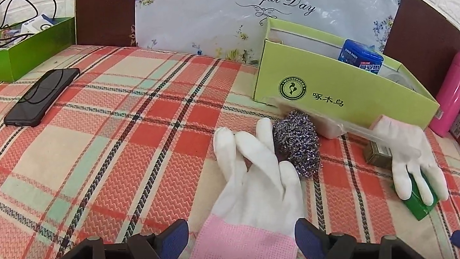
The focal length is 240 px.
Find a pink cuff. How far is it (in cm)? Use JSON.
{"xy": [246, 255], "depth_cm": 16.5}
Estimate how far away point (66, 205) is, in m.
0.164
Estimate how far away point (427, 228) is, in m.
0.219
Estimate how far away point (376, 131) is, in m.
0.279
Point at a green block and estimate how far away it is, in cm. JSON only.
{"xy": [421, 204], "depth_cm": 21.9}
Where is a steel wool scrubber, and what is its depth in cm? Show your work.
Location: (298, 144)
Opposite edges: (274, 147), (319, 142)
Size in the image = √((319 - 274)² + (147 - 142)²) = 45 px
Actual size ≈ 4.4 cm
Depth = focal length × actual size / size in the image = 240 × 4.4 / 45 = 23.5 cm
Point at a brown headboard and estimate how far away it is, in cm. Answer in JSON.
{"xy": [420, 26], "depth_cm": 31.3}
